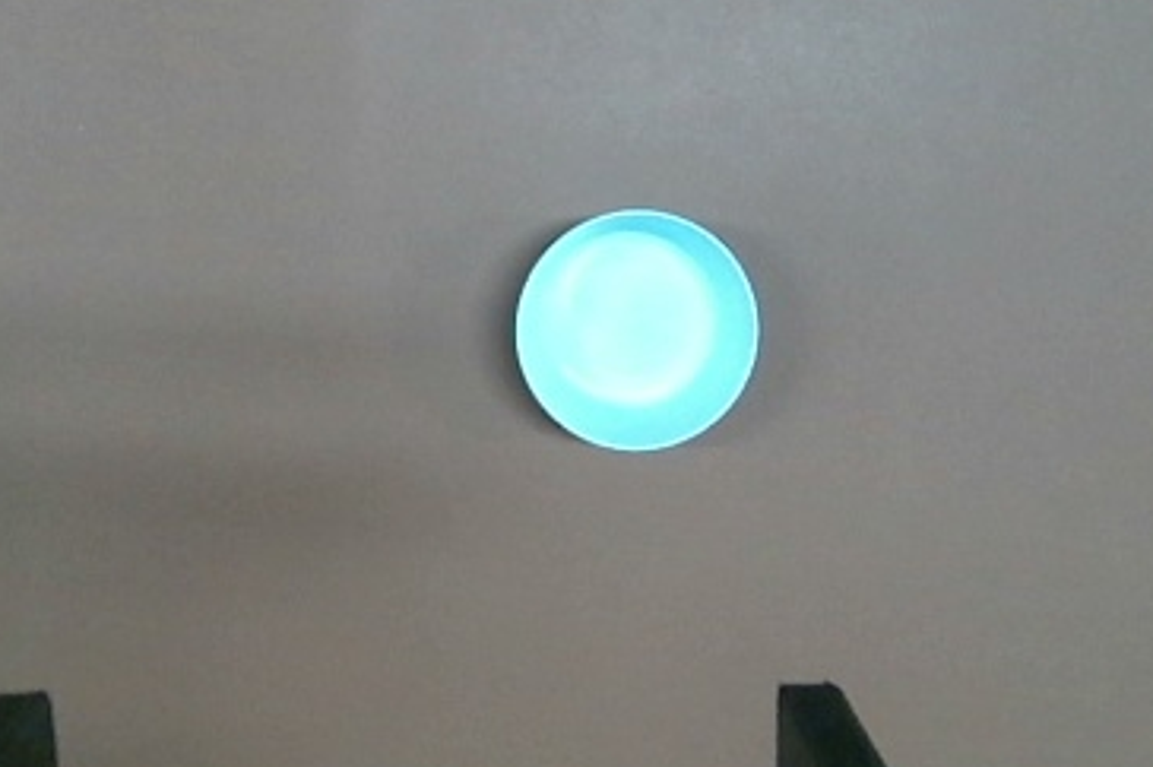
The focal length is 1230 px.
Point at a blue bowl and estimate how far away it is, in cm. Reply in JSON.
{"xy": [635, 305], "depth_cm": 64.4}
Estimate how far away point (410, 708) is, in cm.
66.9
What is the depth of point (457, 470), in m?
0.660
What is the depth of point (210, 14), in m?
0.641
